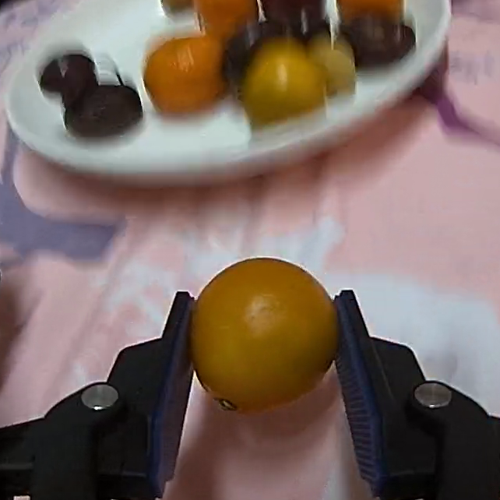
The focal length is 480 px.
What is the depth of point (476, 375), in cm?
13.3
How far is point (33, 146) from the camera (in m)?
0.195
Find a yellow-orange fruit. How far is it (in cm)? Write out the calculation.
Position in the image: (264, 335)
Edge pixels: (190, 338), (337, 331)
Apparent size = √((337 − 190)² + (338 − 331)²) = 147 px
Physical size ≈ 3.4 cm
Distance = focal length × physical size / apparent size = 480 × 3.4 / 147 = 11.1 cm
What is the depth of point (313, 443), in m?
0.130
